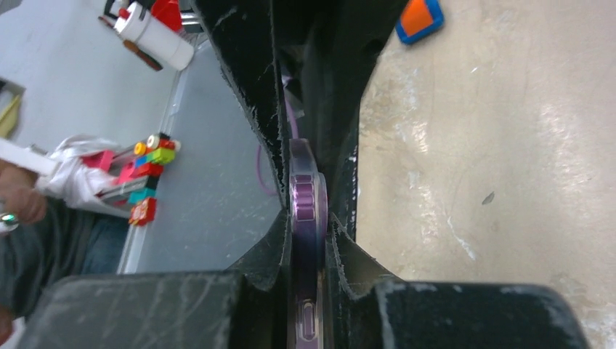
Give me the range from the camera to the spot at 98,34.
Roughly 232.4 centimetres.
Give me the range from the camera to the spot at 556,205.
Roughly 25.8 centimetres.
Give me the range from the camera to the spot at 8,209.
Roughly 69.5 centimetres.
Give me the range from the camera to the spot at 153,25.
Roughly 74.2 centimetres.
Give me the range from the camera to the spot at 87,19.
Roughly 228.6 centimetres.
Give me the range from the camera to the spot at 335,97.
Roughly 11.0 centimetres.
